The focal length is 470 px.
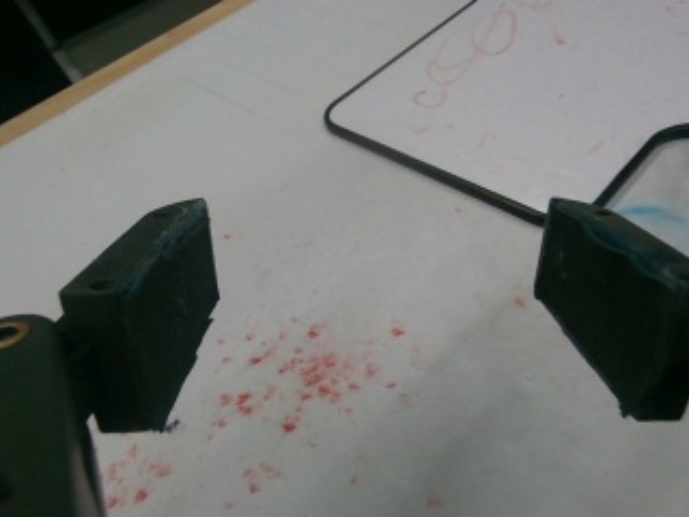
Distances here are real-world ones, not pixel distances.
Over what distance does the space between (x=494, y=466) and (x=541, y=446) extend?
15 mm

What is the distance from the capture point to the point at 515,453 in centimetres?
13.7

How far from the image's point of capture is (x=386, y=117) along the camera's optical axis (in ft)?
0.838

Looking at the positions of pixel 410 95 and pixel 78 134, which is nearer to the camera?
pixel 410 95

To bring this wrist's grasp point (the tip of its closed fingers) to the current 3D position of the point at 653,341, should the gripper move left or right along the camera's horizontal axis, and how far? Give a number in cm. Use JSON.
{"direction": "right", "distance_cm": 4.4}

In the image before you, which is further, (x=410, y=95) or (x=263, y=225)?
(x=410, y=95)

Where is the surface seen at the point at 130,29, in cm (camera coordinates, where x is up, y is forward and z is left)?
(74.3, 151.7, 69.3)

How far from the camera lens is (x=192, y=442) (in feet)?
0.533

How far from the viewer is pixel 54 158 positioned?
12.56 inches

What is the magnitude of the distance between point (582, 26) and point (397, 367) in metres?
0.236

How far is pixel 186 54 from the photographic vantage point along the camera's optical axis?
0.382 meters

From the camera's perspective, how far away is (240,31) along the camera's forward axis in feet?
1.275

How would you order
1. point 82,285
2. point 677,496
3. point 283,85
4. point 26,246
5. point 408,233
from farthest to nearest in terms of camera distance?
point 283,85 → point 26,246 → point 408,233 → point 677,496 → point 82,285

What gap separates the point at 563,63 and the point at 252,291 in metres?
0.205

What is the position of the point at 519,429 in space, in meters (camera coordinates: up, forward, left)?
(-0.052, 0.141, -0.054)

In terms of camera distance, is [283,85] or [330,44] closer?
[283,85]

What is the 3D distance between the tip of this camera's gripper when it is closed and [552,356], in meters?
0.086

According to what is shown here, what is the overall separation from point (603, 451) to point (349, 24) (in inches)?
12.80

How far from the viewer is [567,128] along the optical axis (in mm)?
217

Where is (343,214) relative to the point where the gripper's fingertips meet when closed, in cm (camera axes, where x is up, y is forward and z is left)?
(1.6, 11.2, 0.7)

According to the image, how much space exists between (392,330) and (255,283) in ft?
0.218

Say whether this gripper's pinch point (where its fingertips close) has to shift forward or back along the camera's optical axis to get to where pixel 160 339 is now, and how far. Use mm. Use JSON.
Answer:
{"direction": "back", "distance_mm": 24}

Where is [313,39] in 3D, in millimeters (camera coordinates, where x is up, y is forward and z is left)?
(163, 347, 23)

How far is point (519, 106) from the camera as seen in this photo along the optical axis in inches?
9.25

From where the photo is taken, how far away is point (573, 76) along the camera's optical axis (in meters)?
0.241

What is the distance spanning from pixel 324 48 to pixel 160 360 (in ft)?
0.991

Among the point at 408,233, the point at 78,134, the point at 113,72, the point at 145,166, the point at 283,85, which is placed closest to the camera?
the point at 408,233
